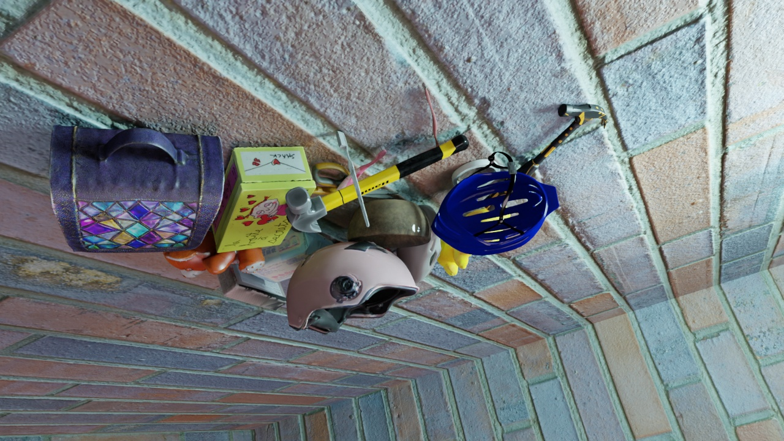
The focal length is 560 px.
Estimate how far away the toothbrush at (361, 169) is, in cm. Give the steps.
Edge pixels: (337, 189), (386, 150)
Real span parallel to the image plane ≈ 10.6 cm
Span in pixels = sqrt((386 - 337)^2 + (189 - 150)^2) = 63 px
Distance from the camera = focal length * real span / span in pixels = 560 * 10.6 / 63 = 94.2 cm
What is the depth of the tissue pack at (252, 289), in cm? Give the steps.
Edge pixels: (217, 275), (285, 298)
Real span parallel to the image plane ≈ 15.6 cm
Span in pixels = sqrt((285 - 217)^2 + (298 - 275)^2) = 72 px
Distance from the camera = focal length * real span / span in pixels = 560 * 15.6 / 72 = 121.3 cm
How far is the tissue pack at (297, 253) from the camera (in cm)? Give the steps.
Edge pixels: (261, 278), (317, 233)
Real span parallel to the image plane ≈ 14.8 cm
Span in pixels = sqrt((317 - 261)^2 + (278 - 233)^2) = 72 px
Distance from the camera = focal length * real span / span in pixels = 560 * 14.8 / 72 = 115.1 cm
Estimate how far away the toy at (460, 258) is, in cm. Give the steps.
Edge pixels: (478, 208), (451, 276)
Real span parallel to the image plane ≈ 16.2 cm
Span in pixels = sqrt((478 - 451)^2 + (276 - 208)^2) = 73 px
Distance from the camera = focal length * real span / span in pixels = 560 * 16.2 / 73 = 124.3 cm
